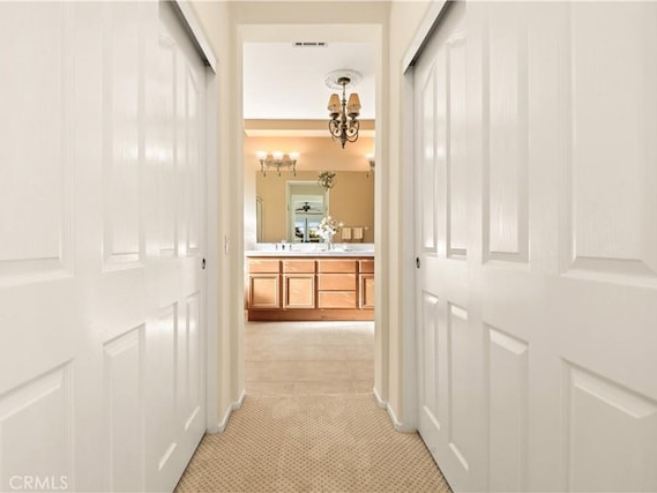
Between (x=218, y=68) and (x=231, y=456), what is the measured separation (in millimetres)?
1950

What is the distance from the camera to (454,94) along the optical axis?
1526mm

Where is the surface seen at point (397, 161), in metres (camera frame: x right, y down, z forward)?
(0.37, -0.46, 2.10)

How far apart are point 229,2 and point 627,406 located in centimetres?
255

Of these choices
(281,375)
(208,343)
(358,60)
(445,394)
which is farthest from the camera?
(358,60)

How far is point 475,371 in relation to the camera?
1314mm

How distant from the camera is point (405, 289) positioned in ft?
6.81

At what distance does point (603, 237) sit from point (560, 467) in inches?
20.8

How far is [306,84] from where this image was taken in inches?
156

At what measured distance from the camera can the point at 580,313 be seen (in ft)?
2.66

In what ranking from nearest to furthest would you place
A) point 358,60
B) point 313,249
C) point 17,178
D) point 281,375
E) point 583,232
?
point 17,178 < point 583,232 < point 281,375 < point 358,60 < point 313,249

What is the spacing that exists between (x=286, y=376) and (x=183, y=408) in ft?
4.44

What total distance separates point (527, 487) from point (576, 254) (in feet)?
2.10

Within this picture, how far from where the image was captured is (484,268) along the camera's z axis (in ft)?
4.02

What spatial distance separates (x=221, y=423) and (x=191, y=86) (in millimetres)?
1700

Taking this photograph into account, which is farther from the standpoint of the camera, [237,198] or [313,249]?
[313,249]

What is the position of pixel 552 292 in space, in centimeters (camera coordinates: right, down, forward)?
(51, 11, 90)

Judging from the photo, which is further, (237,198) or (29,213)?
(237,198)

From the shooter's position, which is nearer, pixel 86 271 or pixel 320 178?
pixel 86 271

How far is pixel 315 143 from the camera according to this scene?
5.49 m

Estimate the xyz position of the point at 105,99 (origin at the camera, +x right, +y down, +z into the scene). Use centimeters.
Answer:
(-56, -37, 96)

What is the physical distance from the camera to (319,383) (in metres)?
2.79

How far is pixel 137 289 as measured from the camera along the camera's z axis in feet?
3.81
